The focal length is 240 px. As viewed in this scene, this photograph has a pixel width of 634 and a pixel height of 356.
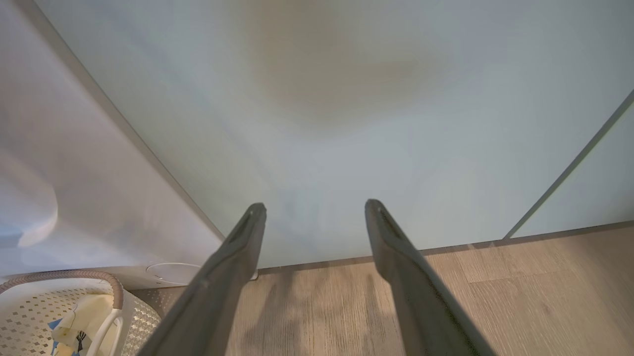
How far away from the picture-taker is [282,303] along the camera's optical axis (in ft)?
1.410

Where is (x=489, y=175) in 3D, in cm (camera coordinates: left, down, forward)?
(-18.4, -0.5, 24.9)

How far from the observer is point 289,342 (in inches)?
15.25

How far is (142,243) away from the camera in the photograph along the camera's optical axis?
0.980ft

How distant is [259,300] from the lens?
43.7 cm

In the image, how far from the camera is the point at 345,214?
0.946ft

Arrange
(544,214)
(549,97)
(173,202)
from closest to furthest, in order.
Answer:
(549,97), (173,202), (544,214)

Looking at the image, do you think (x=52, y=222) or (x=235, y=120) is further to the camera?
(x=52, y=222)

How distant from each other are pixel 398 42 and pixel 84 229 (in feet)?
1.195

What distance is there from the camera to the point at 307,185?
0.787ft

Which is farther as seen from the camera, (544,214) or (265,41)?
(544,214)

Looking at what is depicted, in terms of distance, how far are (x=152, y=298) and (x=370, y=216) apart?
515 mm

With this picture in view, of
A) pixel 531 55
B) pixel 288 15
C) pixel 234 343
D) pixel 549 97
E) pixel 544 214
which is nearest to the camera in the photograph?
pixel 288 15

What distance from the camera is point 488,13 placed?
13.2 centimetres

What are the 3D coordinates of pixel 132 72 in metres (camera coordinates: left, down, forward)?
(0.111, -0.066, 0.143)

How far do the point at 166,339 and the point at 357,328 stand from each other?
412 millimetres

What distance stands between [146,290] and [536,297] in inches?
26.92

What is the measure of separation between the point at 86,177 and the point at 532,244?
66.8cm

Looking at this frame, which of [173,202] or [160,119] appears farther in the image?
[173,202]

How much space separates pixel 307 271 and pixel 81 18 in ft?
1.469

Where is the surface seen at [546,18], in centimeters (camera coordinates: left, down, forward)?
(-13.9, -9.7, 13.4)

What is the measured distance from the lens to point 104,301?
0.366 metres

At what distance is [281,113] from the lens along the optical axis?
6.90 inches
